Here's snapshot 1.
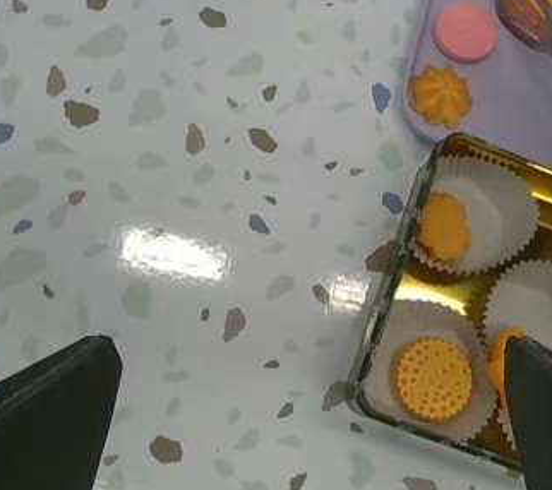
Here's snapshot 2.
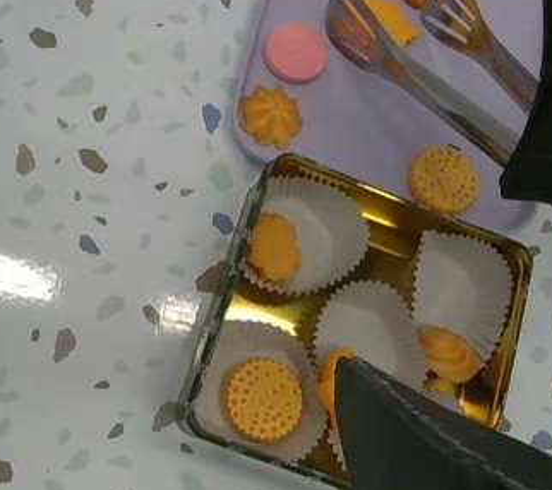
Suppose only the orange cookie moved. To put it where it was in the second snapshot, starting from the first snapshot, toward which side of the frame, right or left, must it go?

left

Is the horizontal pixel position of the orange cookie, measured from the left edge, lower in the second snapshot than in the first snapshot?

yes

